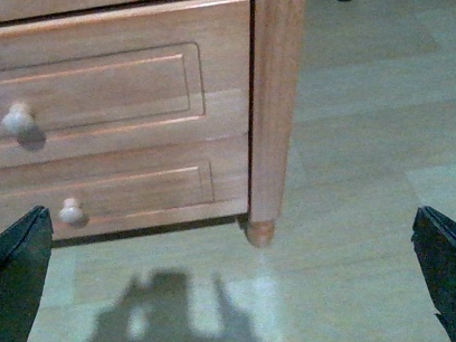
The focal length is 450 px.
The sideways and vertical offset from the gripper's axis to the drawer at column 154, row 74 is 38 millimetres to the left and 67 millimetres down.
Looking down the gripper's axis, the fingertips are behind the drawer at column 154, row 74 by 236 millimetres.
